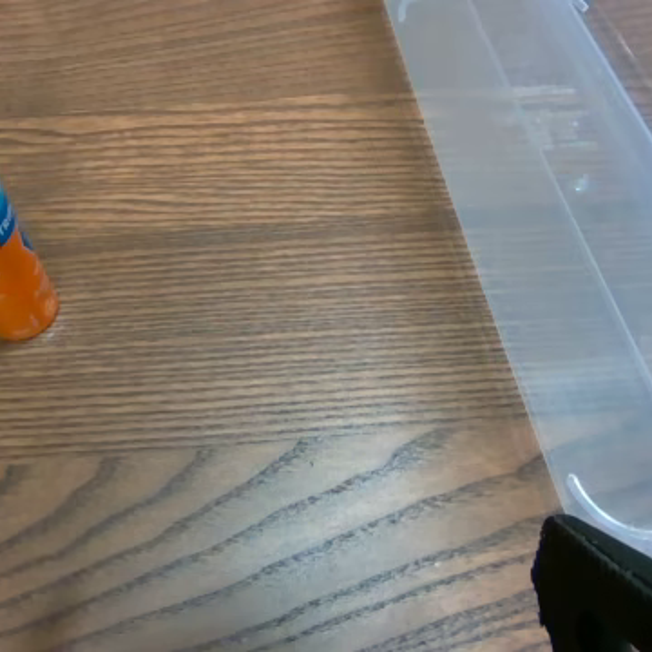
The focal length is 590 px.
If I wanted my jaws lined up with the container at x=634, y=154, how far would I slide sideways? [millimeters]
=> 171 millimeters to the right
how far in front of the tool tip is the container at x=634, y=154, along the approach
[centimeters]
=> 19.8 centimeters
